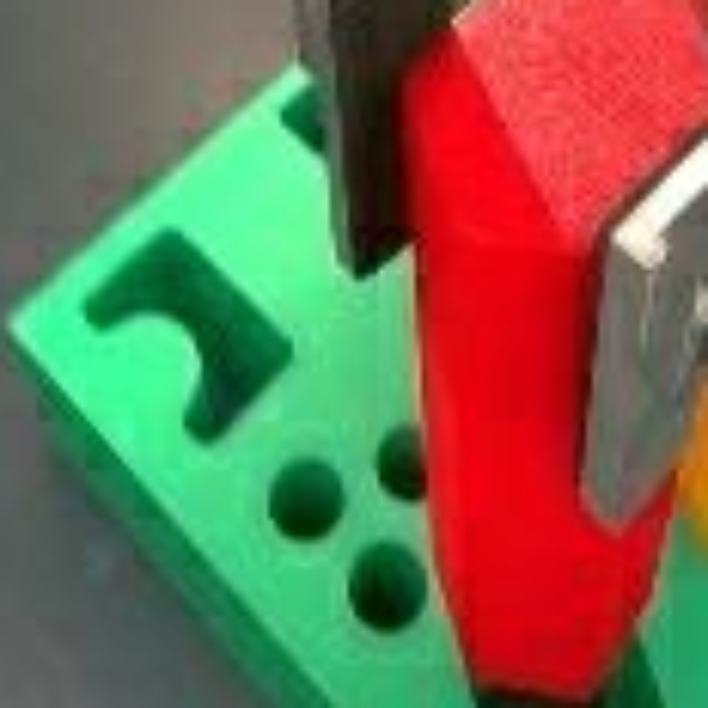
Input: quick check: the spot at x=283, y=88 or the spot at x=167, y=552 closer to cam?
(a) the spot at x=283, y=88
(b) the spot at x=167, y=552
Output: b
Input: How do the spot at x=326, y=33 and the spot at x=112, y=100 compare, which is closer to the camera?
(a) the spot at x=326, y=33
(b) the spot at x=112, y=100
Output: a
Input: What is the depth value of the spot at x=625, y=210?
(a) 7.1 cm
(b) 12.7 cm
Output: b
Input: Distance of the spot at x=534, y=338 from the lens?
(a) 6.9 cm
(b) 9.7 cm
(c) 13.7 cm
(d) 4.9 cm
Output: c
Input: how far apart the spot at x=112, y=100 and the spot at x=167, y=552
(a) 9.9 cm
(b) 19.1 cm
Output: b
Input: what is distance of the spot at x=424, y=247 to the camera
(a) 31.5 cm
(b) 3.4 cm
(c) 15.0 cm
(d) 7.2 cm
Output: c
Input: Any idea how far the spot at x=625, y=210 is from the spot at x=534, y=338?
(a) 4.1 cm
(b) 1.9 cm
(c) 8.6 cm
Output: b
